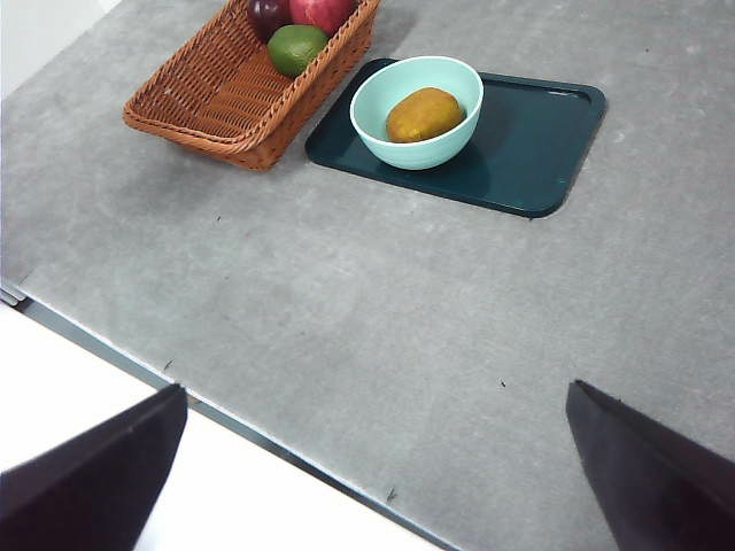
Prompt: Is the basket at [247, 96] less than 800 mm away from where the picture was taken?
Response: yes

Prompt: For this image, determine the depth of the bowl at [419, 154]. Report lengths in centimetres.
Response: Estimated at 45.0 cm.

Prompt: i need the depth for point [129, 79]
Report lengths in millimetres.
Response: I'd estimate 703 mm.

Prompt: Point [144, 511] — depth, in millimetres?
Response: That's 106 mm.

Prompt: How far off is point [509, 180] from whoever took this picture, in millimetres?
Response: Somewhere near 459 mm.

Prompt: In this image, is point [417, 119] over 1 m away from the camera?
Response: no

